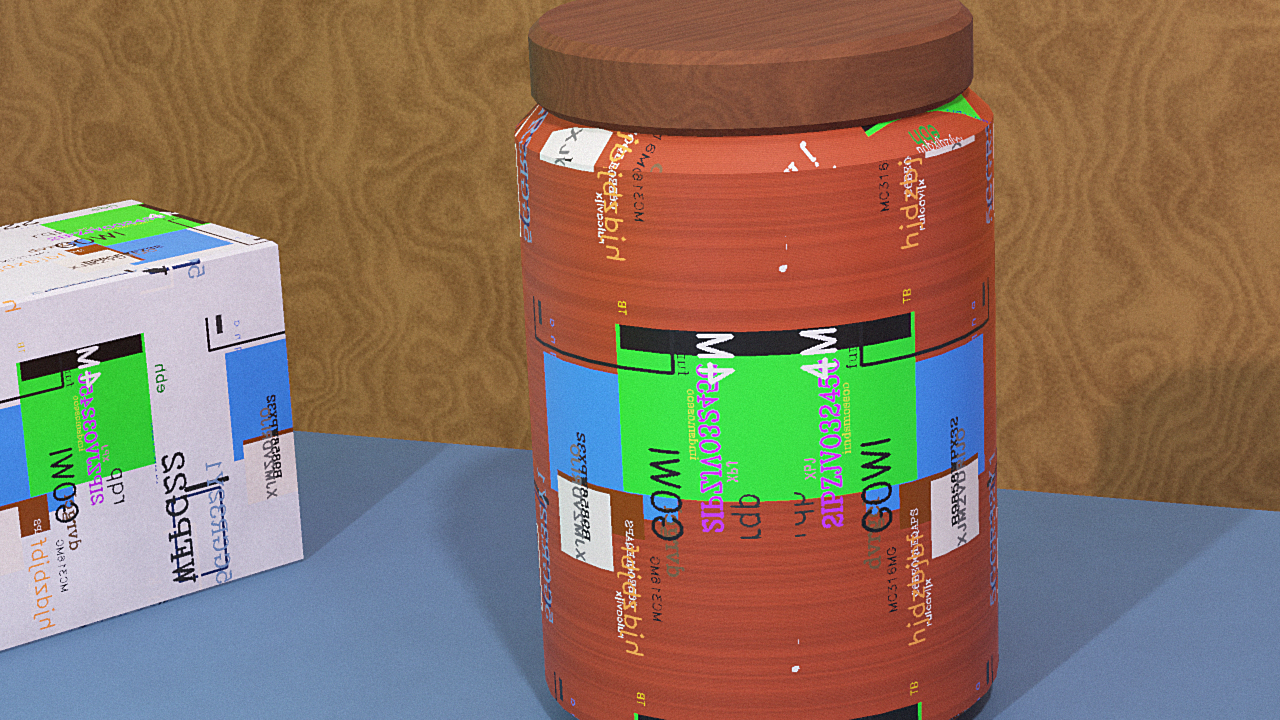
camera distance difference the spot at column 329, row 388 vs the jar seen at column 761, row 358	48.0 cm
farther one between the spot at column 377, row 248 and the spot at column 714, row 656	the spot at column 377, row 248
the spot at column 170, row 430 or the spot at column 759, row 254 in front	the spot at column 759, row 254
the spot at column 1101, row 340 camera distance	87.4 cm
